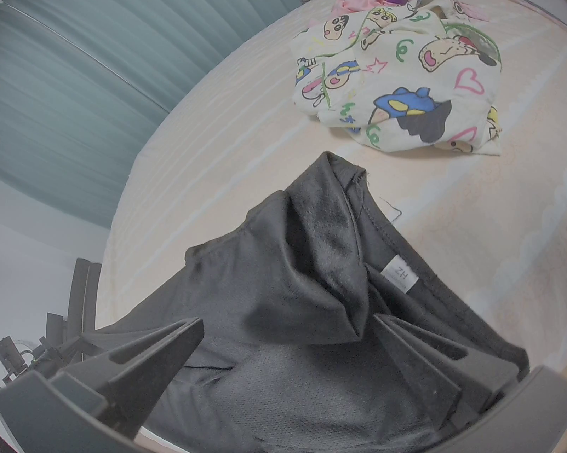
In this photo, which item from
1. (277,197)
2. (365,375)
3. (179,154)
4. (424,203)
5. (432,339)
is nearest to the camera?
(432,339)

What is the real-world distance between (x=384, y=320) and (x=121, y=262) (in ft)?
2.092

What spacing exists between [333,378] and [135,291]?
1.314 ft

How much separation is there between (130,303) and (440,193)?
20.37 inches

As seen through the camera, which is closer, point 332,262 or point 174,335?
point 174,335

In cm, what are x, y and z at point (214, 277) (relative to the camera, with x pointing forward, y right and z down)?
(16.5, -6.6, 4.8)

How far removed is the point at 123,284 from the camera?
1.187 ft

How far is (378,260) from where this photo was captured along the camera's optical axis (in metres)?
0.107

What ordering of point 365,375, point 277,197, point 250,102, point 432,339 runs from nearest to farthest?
point 432,339, point 365,375, point 277,197, point 250,102

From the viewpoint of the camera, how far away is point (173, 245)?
25.6cm

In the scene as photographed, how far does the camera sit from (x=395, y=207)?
0.385 ft

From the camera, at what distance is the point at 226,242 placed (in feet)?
0.575

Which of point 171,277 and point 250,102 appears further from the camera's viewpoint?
point 250,102

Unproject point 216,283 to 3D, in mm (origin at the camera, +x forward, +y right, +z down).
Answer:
(160, -62, 53)

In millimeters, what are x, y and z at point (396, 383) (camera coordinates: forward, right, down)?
(67, 59, 81)

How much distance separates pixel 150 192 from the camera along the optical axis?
1.458 ft

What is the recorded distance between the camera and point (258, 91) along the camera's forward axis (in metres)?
0.299

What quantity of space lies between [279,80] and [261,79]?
7.8 centimetres

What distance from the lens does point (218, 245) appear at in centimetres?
18.3

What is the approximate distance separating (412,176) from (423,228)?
0.041 meters

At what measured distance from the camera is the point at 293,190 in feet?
0.481

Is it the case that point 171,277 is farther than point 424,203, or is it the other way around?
point 171,277

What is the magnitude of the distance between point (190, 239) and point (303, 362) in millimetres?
204
